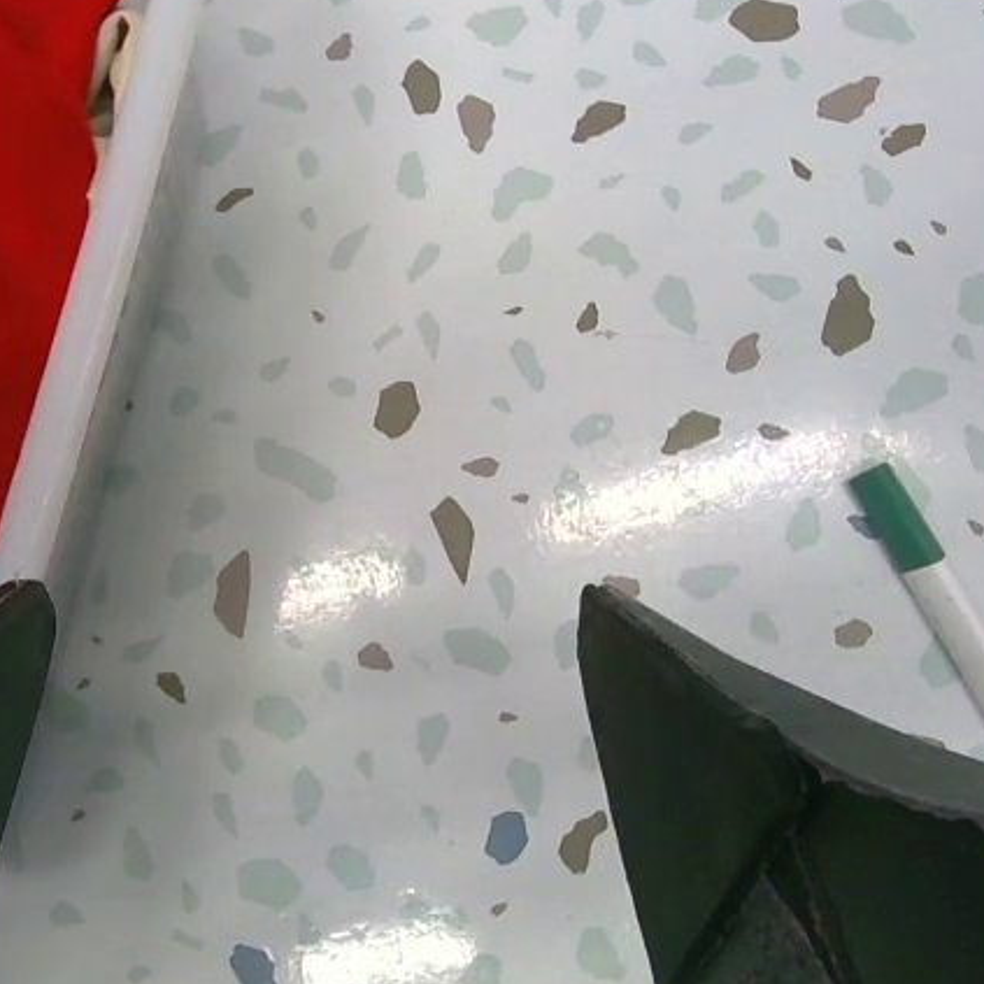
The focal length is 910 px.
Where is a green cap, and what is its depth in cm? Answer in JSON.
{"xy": [892, 512], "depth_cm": 25.7}
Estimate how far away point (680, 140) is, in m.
0.292
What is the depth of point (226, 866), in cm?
28.4
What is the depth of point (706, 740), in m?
0.095
